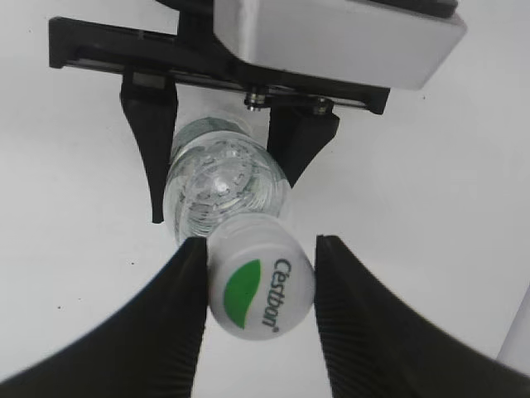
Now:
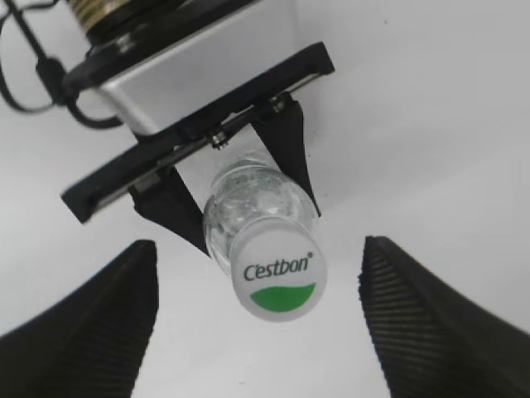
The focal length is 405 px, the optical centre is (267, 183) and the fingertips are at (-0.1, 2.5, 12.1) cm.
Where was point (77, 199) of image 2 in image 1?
[64, 39]
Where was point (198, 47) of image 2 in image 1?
[359, 17]
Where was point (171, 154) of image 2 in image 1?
[188, 73]
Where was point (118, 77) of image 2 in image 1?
out of view
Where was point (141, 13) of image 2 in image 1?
out of view
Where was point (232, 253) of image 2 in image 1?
[225, 235]
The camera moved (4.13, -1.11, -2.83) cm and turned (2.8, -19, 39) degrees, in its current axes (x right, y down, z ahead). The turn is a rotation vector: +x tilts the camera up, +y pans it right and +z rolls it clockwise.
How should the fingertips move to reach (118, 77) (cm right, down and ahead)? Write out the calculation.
In image 1: out of view, so can't triangulate
Estimated depth ≈ 12.9 cm
Right of the camera = (x - centre x) * depth / focal length = (118 - 267) * 12.9 / 405 = -4.7 cm
Down from the camera = (y - centre y) * depth / focal length = (77 - 183) * 12.9 / 405 = -3.4 cm
From the fingertips = (right, down, depth) - fingertips = (-4.7, -3.4, 12.9) - (-0.1, 2.5, 12.1) = (-4.6, -5.9, 0.8) cm
Between the fingers? no
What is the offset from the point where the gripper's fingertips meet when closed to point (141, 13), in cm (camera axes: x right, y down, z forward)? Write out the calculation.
In image 1: out of view, so can't triangulate
Estimated depth ≈ 18.4 cm
Right of the camera = (x - centre x) * depth / focal length = (141 - 267) * 18.4 / 405 = -5.7 cm
Down from the camera = (y - centre y) * depth / focal length = (13 - 183) * 18.4 / 405 = -7.7 cm
From the fingertips = (right, down, depth) - fingertips = (-5.7, -7.7, 18.4) - (-0.1, 2.5, 12.1) = (-5.6, -10.2, 6.3) cm
Between the fingers? no
